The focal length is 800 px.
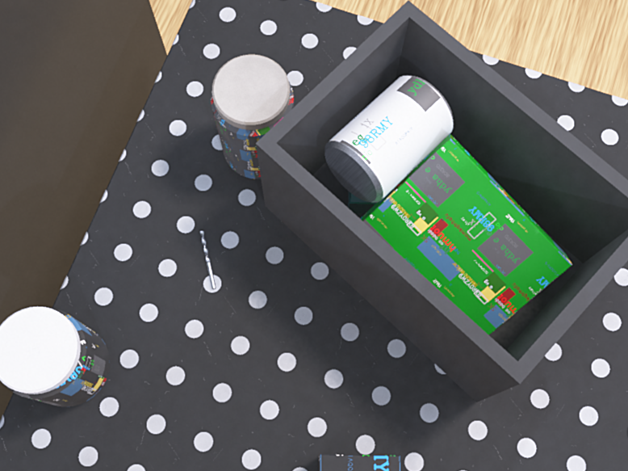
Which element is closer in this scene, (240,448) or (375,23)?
(240,448)

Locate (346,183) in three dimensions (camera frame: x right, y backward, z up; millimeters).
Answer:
(32, -770, 50)

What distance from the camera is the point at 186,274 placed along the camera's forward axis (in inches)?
32.95

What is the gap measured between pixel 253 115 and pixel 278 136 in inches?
2.06

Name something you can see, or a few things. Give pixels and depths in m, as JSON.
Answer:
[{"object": "can", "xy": [389, 138], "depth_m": 0.725}, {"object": "jar", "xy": [50, 357], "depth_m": 0.695}]

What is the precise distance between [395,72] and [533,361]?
0.343 metres

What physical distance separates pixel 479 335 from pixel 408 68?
0.983 ft

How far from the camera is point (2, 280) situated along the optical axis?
3.085ft

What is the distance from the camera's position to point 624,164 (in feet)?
2.879

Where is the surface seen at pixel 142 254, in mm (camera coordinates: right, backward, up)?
(-181, -843, -20)

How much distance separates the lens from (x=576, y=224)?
788mm

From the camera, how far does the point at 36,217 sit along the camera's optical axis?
975mm

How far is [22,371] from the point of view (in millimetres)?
691

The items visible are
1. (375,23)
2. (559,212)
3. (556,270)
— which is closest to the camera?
(556,270)

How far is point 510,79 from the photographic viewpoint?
0.906 m

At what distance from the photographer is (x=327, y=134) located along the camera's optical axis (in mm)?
800

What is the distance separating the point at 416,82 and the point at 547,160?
0.142m

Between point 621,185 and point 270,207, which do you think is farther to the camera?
point 270,207
